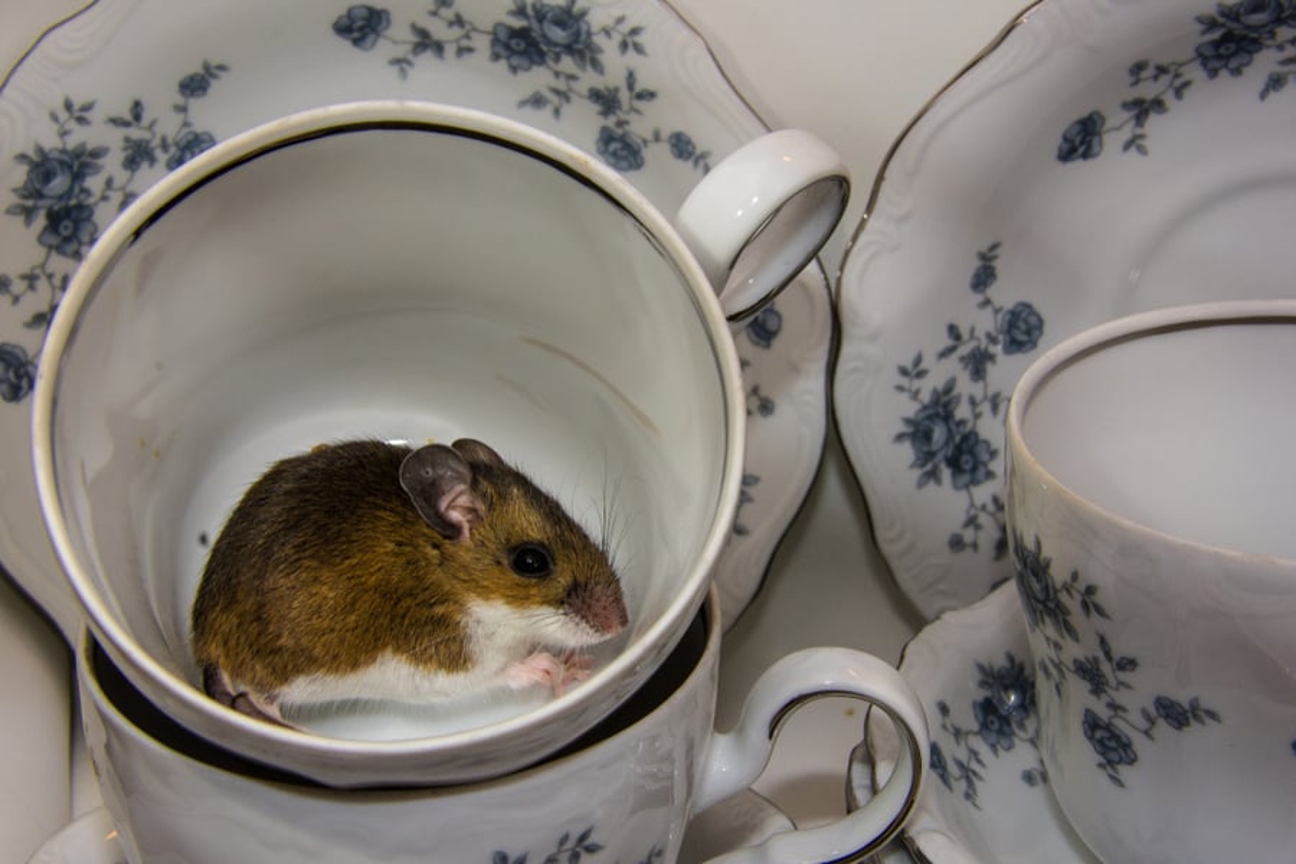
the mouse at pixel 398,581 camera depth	276 mm.
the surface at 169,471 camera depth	271 mm.
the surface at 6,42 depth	296 mm.
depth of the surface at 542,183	260 mm.
